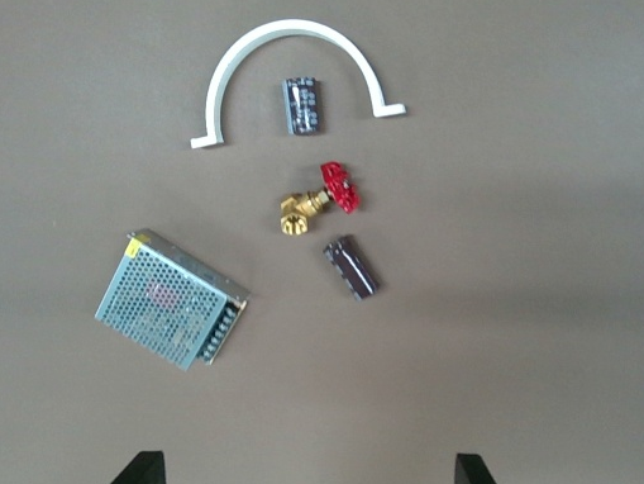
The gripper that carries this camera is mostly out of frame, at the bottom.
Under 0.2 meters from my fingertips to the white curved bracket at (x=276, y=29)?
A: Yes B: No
B
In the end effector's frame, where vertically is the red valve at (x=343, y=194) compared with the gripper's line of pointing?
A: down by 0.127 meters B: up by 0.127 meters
B
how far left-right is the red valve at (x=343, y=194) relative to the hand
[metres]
right by 0.012 meters
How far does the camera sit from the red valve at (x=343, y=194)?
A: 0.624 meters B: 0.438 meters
B
